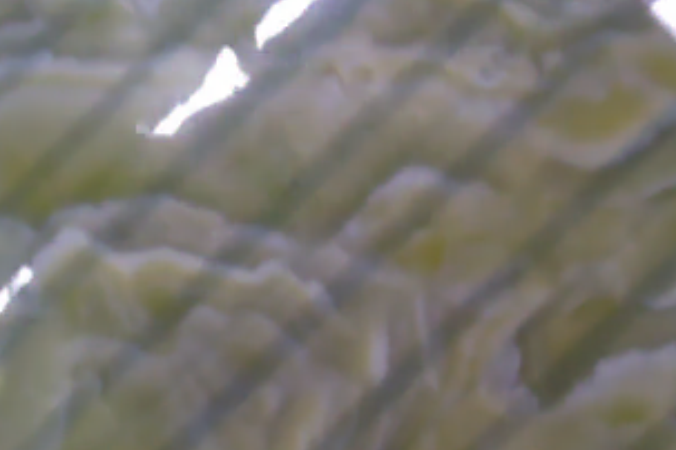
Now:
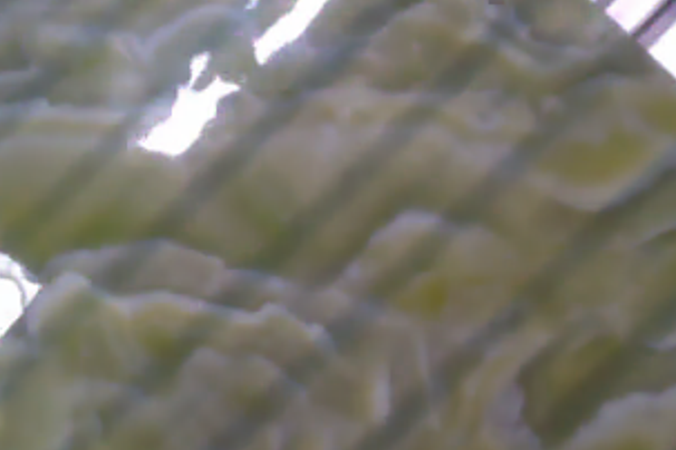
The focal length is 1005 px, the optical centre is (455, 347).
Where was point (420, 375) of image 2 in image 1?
[418, 333]
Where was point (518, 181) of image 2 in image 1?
[517, 140]
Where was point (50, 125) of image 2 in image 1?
[51, 83]
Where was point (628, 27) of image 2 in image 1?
out of view
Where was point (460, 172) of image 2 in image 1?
[460, 131]
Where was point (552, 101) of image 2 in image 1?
[554, 57]
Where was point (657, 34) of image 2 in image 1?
out of view
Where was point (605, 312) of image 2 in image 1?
[603, 271]
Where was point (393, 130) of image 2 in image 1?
[393, 88]
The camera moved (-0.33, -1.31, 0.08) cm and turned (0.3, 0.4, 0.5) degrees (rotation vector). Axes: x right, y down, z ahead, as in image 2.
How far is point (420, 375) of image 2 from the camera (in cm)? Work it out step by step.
In image 1: (418, 333)
Lens distortion: small
With the camera's turn undone = (418, 333) rotated by (-0.3, -0.4, -0.5) degrees = (411, 339)
Disparity in y = 339 − 375 = -36 px
Pixels from centre = 339 − 347 = -8 px
Depth = (focal length × move down − pixels from centre × move ahead) ÷ disparity = (1005 × (-1.31) − (-8) × 0.08) ÷ (-36) = (-1316.55 − (-0.64)) ÷ (-36) = -1315.91 ÷ (-36) = 36.6 cm
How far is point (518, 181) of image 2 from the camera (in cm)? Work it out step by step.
In image 1: (517, 140)
Lens distortion: small
With the camera's turn undone = (517, 140) rotated by (-0.3, -0.4, -0.5) degrees = (508, 145)
Disparity in y = 145 − 181 = -36 px
Pixels from centre = 145 − 347 = -202 px
Depth = (focal length × move down − pixels from centre × move ahead) ÷ disparity = (1005 × (-1.31) − (-202) × 0.08) ÷ (-36) = (-1316.55 − (-16.16)) ÷ (-36) = -1300.39 ÷ (-36) = 36.1 cm
